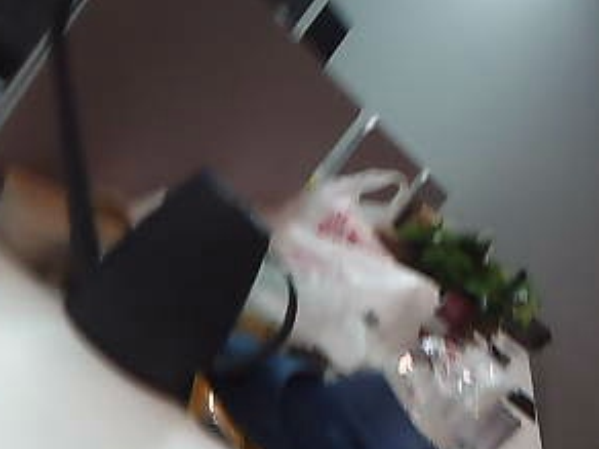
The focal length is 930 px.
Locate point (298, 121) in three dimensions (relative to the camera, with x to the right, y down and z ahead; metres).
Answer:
(-0.001, -0.170, 1.545)

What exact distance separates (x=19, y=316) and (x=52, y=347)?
0.126ft

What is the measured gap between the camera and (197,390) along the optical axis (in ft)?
2.73

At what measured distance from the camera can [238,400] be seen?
867mm

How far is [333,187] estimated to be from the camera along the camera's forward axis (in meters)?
1.82

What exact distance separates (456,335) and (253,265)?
2.451 feet

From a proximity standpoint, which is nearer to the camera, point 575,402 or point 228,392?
point 228,392

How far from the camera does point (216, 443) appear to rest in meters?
0.81

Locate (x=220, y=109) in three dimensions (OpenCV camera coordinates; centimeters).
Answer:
(-10.3, -15.1, 121.7)

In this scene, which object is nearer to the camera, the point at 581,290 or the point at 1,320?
the point at 1,320

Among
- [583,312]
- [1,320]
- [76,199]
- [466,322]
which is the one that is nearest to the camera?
[1,320]

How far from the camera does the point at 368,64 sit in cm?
418.8

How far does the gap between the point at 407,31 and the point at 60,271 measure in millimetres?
3501

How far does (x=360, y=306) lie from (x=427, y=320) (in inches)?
4.22

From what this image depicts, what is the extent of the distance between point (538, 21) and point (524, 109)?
384 millimetres

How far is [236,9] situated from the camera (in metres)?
1.08

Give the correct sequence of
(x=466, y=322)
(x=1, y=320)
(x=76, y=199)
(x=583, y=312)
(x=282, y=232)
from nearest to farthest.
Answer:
(x=1, y=320) < (x=76, y=199) < (x=466, y=322) < (x=282, y=232) < (x=583, y=312)

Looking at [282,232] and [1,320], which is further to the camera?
[282,232]

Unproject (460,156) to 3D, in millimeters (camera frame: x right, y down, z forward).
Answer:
(694, -298, 4160)

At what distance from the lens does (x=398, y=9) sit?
4.18m

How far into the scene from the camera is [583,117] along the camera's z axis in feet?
13.52

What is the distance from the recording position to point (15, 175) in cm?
89.2

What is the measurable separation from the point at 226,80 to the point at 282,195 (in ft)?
1.73
